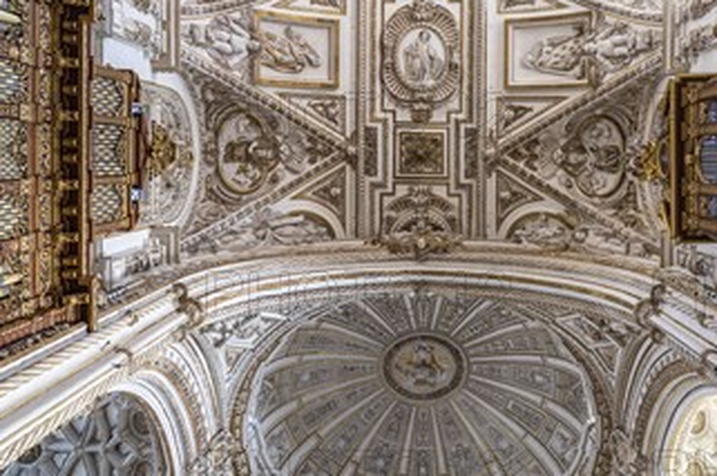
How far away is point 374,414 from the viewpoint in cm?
2300

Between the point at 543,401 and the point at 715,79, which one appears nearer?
the point at 715,79

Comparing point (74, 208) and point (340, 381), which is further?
point (340, 381)

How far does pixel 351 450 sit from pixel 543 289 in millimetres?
8975

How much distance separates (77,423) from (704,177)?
48.6 feet

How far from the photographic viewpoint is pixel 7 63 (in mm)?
10537

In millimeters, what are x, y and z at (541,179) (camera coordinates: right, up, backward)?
(5196, 1649, -19399)

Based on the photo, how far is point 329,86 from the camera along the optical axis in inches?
797

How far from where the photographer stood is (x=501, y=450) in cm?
2245

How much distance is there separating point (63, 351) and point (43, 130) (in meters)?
3.42

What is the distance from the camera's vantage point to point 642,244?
17.2 metres

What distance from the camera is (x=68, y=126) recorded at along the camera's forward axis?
38.8 ft

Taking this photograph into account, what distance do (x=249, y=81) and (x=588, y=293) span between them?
415 inches

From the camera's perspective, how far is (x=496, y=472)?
2235cm

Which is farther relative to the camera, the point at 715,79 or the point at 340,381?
the point at 340,381

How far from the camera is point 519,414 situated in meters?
22.1

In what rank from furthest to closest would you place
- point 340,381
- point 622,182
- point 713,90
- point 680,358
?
point 340,381 → point 622,182 → point 680,358 → point 713,90

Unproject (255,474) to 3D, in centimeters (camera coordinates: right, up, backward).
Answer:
(-284, -667, -2107)

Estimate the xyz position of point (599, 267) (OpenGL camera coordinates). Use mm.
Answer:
(6066, -719, -17260)

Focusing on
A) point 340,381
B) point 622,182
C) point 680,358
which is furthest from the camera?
point 340,381

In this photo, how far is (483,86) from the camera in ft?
64.7

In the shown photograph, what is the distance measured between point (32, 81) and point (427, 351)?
14.7 metres

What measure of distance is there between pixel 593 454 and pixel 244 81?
14.1 m
